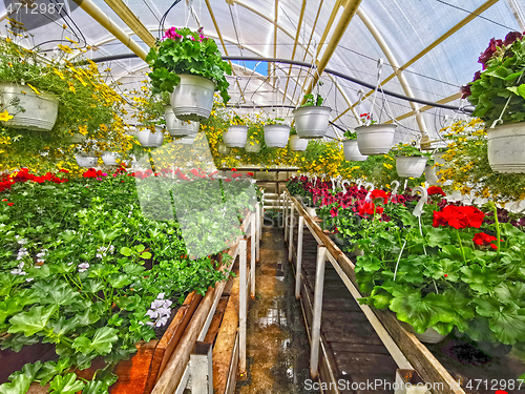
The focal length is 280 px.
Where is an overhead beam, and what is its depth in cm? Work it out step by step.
Location: (393, 65)
Endpoints: (360, 8), (427, 130)
Apparent size = √((427 − 360)² + (130 − 8)²) = 139 px
True size ≈ 167.6 cm
Depth = focal length × true size / apparent size = 280 × 167.6 / 139 = 337.6 cm
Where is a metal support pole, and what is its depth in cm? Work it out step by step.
Location: (242, 305)
Endpoints: (242, 373), (243, 240)
Apparent size = √((243 − 242)² + (373 − 240)²) = 133 px
True size ≈ 82.3 cm
Depth = focal length × true size / apparent size = 280 × 82.3 / 133 = 173.3 cm
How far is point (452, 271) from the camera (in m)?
0.91
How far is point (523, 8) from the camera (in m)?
2.13
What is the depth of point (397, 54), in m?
3.41
